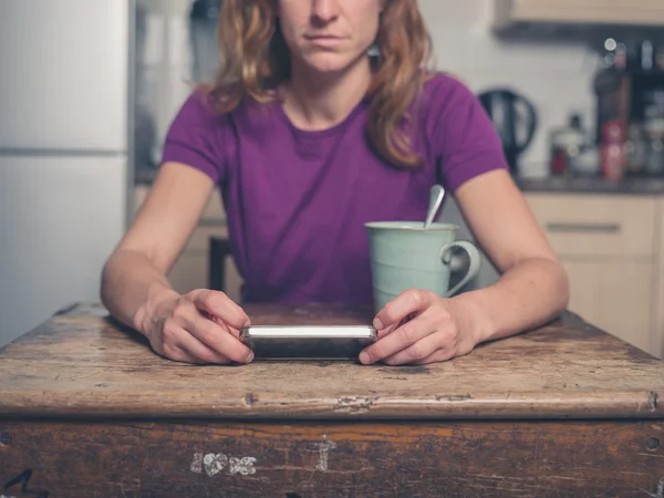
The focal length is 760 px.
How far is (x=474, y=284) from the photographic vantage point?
2023 mm

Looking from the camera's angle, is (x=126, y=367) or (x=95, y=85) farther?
(x=95, y=85)

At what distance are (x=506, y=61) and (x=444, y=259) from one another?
228 cm

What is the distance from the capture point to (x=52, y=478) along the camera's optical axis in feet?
2.02

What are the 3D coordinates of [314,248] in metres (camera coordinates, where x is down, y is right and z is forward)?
(0.00, -0.03, 1.33)

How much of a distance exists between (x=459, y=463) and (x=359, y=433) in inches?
3.5

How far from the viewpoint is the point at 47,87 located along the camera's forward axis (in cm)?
222

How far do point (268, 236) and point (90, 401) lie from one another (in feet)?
2.45

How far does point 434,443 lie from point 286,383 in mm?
134

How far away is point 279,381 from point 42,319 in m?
1.80

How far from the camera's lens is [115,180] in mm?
2250

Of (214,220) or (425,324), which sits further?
(214,220)

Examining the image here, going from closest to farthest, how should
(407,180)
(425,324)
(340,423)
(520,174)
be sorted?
(340,423) < (425,324) < (407,180) < (520,174)

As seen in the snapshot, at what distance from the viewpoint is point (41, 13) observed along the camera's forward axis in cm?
219

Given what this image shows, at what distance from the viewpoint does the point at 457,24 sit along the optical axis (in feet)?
9.48

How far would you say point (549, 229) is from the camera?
238cm

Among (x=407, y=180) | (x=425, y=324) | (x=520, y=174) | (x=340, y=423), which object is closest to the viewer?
(x=340, y=423)

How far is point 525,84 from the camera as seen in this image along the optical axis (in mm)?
2920

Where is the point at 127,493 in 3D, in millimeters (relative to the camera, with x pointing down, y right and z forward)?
(198, -166, 617)

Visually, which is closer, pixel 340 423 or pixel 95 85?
pixel 340 423

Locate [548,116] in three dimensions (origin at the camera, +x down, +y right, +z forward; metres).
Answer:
(-0.51, 0.83, 2.93)

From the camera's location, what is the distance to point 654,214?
2.38m

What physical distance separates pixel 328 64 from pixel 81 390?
0.73 m
